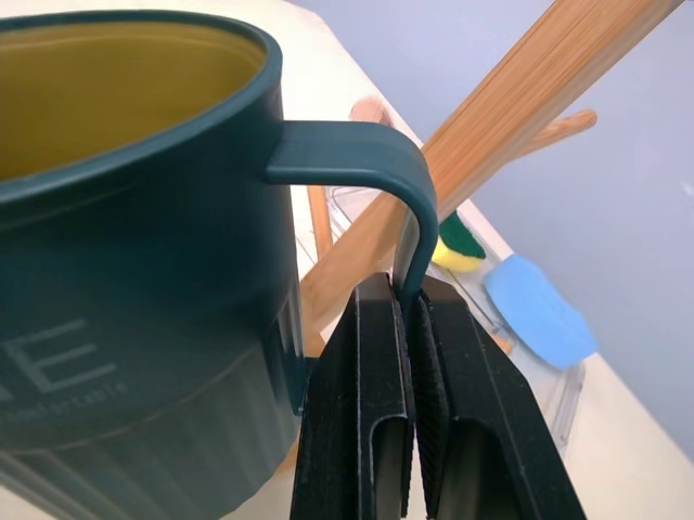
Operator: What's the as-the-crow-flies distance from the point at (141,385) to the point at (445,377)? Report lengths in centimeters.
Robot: 5.0 centimeters.
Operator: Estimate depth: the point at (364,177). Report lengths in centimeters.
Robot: 6.8 centimeters.
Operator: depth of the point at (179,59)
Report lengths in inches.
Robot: 3.5 inches.
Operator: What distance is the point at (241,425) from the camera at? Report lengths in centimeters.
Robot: 10.0 centimeters.
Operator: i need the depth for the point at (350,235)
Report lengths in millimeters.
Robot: 173 millimeters.
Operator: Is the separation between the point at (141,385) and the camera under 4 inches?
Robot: Yes.
